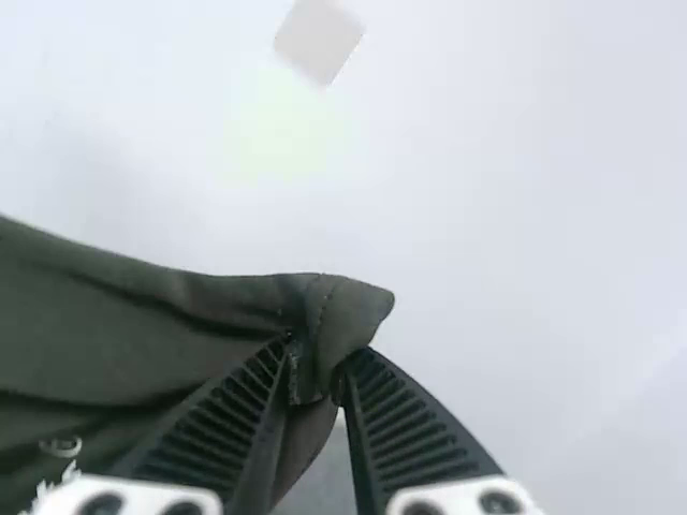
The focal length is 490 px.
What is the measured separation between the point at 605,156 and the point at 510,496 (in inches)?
16.13

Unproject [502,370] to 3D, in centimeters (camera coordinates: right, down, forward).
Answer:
(17.3, 12.4, 51.8)

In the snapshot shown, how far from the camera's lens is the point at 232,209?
0.473 metres

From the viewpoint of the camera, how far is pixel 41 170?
1.420ft

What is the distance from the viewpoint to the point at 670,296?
458 millimetres

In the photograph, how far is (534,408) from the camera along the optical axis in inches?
20.96

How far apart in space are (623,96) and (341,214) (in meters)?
0.255

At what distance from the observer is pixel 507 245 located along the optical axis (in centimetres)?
46.2

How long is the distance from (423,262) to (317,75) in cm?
20.2

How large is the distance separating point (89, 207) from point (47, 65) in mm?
128

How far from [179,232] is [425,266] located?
24.5 centimetres

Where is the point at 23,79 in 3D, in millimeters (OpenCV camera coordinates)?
(-251, -138, 386)

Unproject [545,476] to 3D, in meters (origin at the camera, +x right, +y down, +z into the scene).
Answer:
(0.236, 0.256, 0.559)

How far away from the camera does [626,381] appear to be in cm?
50.7

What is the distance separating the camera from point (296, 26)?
0.403 meters

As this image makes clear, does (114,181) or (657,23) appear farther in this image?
(114,181)

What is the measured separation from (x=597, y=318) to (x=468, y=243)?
5.79 inches

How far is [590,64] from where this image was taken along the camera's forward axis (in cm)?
38.4

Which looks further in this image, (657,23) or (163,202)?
(163,202)

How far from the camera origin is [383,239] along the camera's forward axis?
1.578 ft
